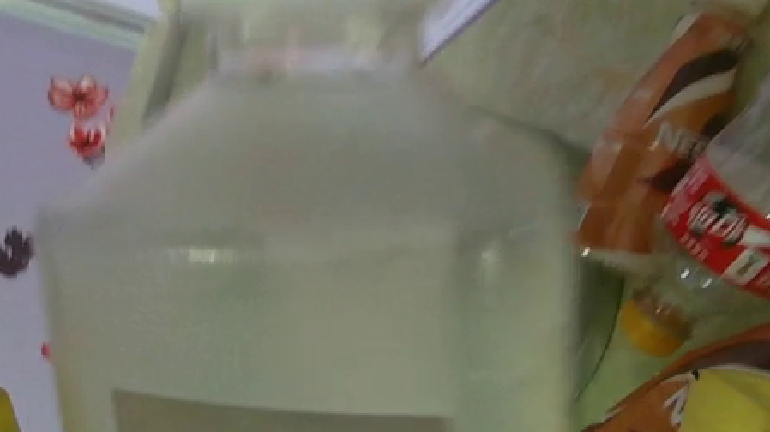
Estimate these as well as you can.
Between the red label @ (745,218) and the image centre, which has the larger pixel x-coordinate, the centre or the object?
the object
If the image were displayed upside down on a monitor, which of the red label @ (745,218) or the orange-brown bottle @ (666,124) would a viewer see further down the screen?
the orange-brown bottle
